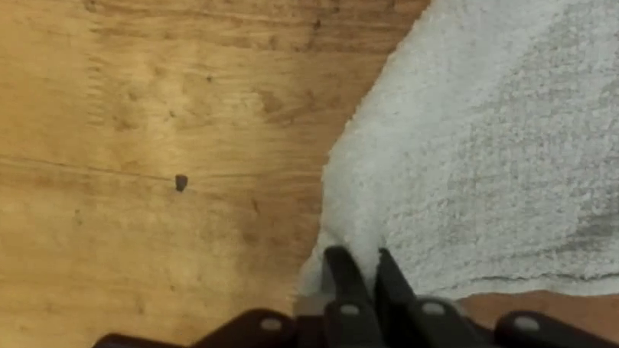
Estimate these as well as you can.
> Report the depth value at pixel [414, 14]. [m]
0.179 m.
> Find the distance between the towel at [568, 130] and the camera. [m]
0.173 m.
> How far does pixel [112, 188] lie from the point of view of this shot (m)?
0.202 m.
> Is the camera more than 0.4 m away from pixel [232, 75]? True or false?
False.
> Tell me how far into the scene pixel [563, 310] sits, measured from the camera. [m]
0.195 m.
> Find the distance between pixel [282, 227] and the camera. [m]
0.200 m.
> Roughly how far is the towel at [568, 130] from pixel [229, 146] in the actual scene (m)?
0.106 m.
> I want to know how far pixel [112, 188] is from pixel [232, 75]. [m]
0.062 m.
